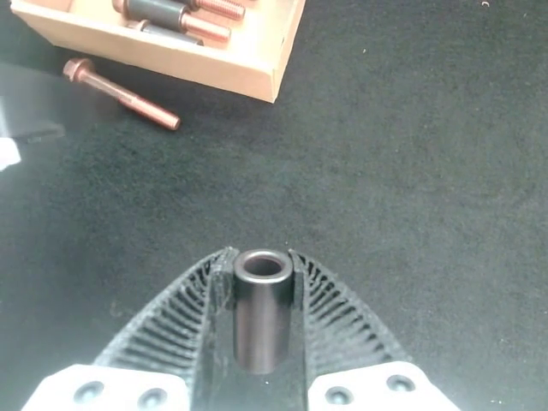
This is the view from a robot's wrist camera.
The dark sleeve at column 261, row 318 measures 2 cm across.
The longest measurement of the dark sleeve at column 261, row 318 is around 4 cm.
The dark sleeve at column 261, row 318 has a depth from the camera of 12 cm.
